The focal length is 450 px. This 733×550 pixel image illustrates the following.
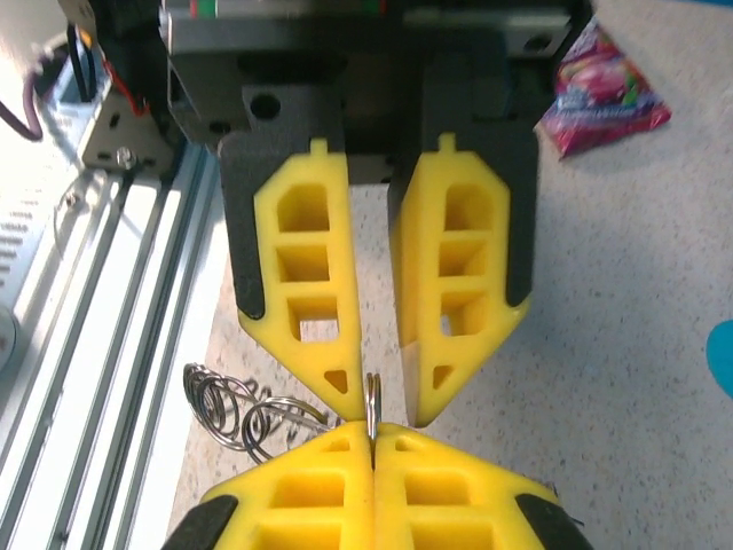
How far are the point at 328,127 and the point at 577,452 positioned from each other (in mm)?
309

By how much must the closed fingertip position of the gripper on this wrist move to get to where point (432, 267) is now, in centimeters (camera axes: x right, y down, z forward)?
(1.3, -3.7, 0.6)

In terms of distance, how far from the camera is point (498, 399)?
321mm

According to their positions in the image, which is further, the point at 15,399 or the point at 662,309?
the point at 662,309

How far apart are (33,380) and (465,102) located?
12.79 inches

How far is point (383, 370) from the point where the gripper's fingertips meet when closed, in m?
0.23

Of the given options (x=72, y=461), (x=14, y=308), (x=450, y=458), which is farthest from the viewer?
(x=14, y=308)

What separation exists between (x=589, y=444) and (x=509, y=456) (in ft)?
0.20

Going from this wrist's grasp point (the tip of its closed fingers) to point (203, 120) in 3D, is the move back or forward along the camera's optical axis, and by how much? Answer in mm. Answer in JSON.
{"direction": "forward", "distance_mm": 19}

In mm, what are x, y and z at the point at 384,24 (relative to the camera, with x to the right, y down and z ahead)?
(3, -55, 97)

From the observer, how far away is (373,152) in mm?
130

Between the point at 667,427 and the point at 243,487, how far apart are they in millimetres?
362

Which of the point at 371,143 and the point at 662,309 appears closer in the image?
the point at 371,143

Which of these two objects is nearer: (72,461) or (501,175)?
(501,175)

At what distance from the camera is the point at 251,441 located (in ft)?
0.95

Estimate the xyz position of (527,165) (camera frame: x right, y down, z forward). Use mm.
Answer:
(35, -25, 98)

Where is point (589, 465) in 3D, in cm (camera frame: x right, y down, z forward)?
(15.4, 13.0, 31.0)

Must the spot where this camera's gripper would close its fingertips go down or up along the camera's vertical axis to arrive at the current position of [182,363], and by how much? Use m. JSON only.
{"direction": "down", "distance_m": 0.023}

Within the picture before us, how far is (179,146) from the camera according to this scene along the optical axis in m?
0.36

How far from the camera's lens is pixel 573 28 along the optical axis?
0.10 meters

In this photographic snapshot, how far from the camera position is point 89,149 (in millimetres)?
349

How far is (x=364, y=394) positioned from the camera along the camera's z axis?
0.333 ft

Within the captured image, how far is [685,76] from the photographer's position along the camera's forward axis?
476mm

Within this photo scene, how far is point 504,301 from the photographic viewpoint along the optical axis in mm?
101

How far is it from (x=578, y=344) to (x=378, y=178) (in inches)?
10.59

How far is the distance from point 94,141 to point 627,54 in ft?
1.74

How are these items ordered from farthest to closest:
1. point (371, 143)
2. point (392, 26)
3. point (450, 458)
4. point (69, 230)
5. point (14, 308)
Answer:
point (69, 230)
point (14, 308)
point (371, 143)
point (392, 26)
point (450, 458)
